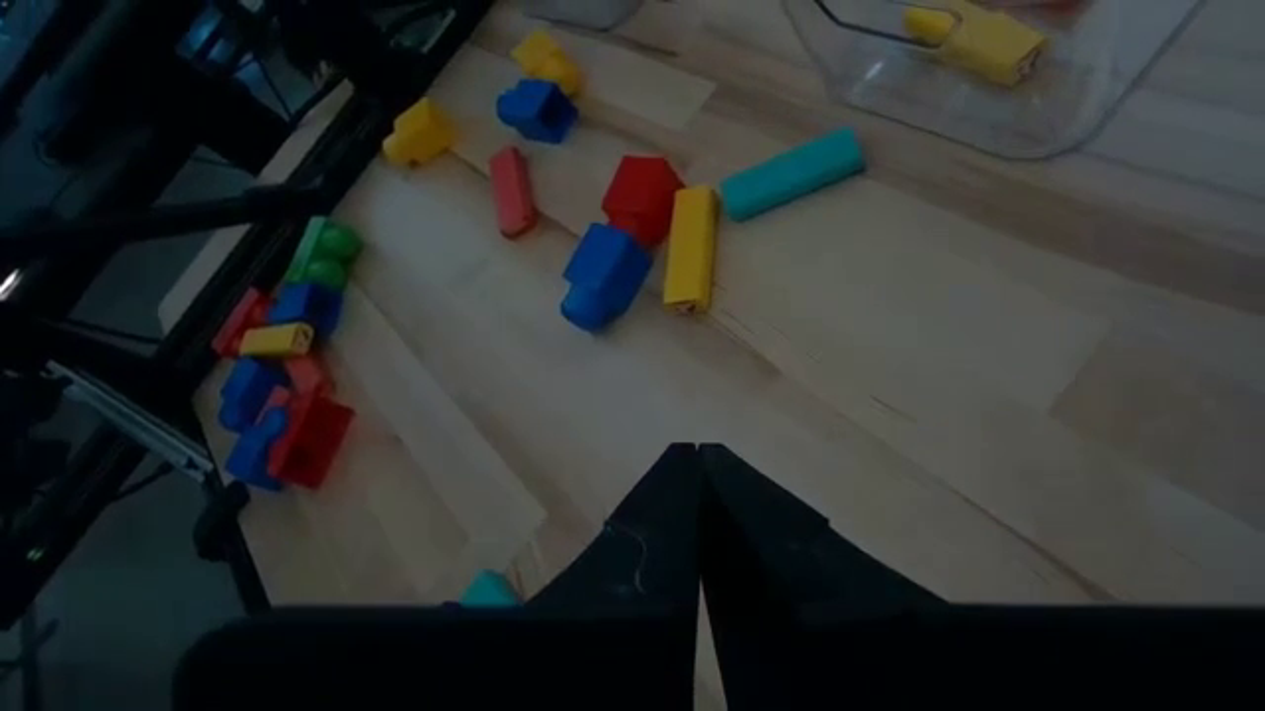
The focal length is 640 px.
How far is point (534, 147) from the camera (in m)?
0.490
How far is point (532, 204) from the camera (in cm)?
46.4
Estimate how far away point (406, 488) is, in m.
0.422
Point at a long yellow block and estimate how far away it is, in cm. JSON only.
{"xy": [273, 342], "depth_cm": 51.2}
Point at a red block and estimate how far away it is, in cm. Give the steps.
Pixel: (643, 188)
Opposite edges: (629, 234), (653, 159)
Apparent span = √((653 - 629)² + (234 - 159)²) = 79 px
Physical span ≈ 4.7 cm
Distance = focal length × physical span / apparent span = 640 × 4.7 / 79 = 38.1 cm
